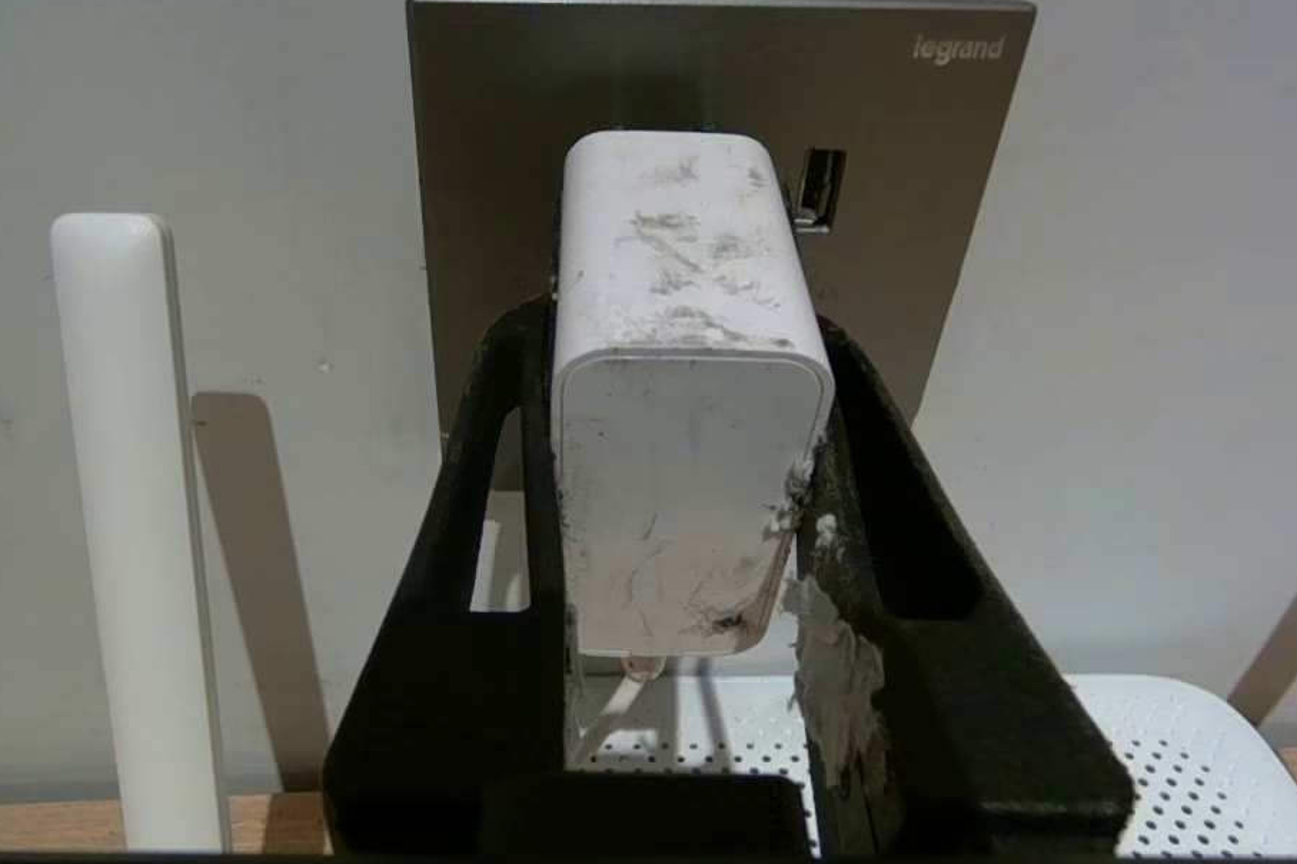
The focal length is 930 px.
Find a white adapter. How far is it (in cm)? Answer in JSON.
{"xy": [691, 359], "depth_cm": 9.5}
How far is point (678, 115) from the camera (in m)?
0.128
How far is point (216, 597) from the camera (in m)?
0.192
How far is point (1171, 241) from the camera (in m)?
0.155
